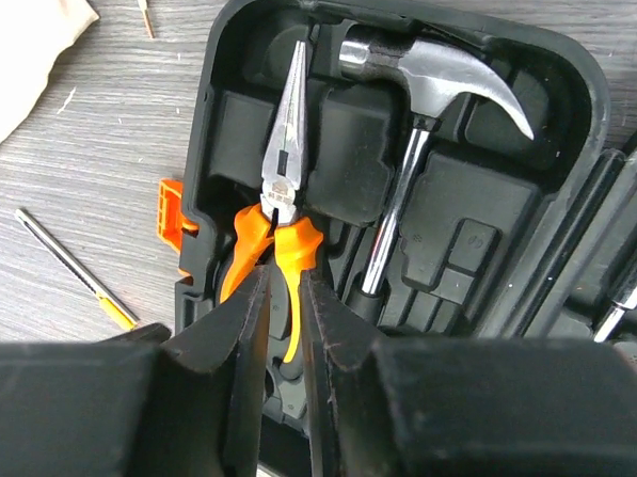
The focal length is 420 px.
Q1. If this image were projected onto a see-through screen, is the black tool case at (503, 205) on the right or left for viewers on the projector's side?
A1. right

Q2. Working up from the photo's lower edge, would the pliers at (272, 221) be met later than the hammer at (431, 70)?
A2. no

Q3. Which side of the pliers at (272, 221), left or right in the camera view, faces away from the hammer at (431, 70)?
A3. left

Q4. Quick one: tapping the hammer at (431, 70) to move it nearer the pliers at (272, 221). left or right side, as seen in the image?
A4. right

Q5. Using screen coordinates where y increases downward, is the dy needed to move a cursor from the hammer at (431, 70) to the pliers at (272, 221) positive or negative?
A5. positive

